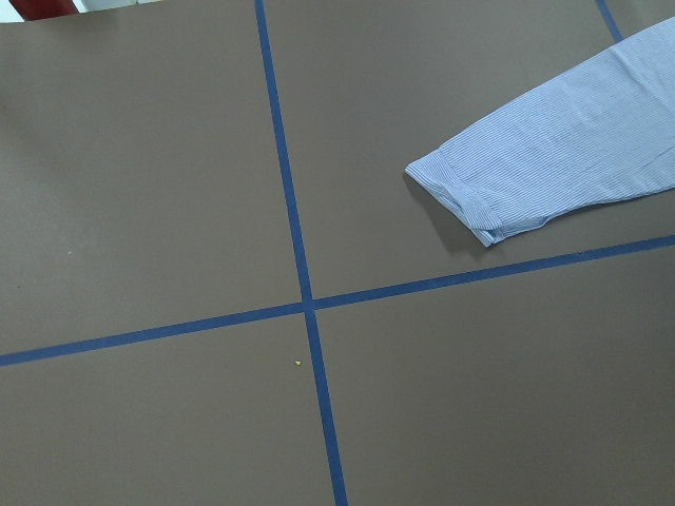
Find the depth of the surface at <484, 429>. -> approximately 17 in
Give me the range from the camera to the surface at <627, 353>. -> approximately 17 in
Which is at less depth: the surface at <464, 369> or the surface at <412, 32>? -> the surface at <464, 369>
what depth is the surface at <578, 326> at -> approximately 18 in
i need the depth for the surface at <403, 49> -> approximately 22 in
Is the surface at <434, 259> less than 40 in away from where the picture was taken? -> yep
